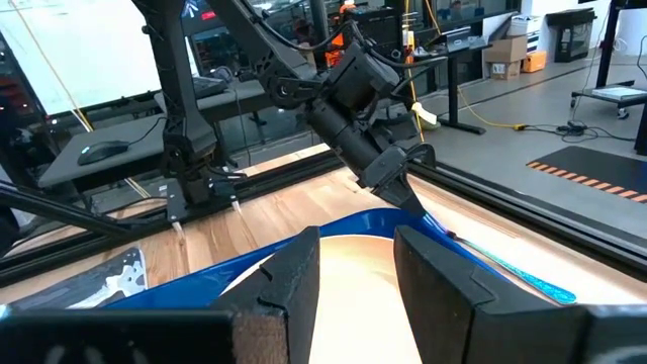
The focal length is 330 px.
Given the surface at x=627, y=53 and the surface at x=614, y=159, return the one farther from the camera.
The surface at x=627, y=53
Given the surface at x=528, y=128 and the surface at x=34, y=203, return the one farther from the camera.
The surface at x=528, y=128
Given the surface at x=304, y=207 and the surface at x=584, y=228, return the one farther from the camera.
The surface at x=304, y=207
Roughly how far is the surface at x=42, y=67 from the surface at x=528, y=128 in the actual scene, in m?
~3.91 m
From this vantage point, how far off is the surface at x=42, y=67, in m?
~2.42 m
